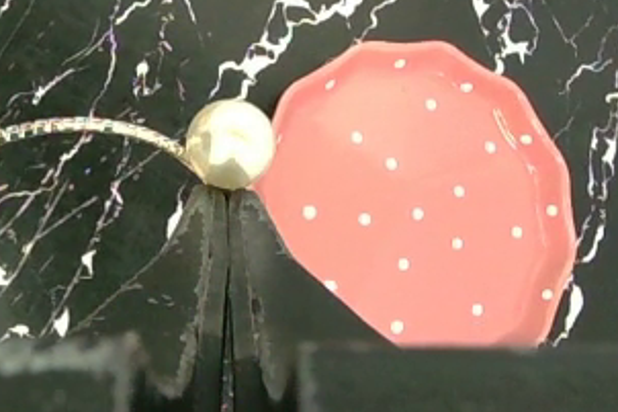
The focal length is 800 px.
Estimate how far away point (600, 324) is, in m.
0.480
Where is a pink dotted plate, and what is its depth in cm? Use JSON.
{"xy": [416, 183], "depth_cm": 45.5}
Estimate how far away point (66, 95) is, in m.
0.424
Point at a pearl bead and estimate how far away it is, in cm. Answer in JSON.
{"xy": [230, 138], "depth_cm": 13.3}
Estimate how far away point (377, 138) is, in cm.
45.4
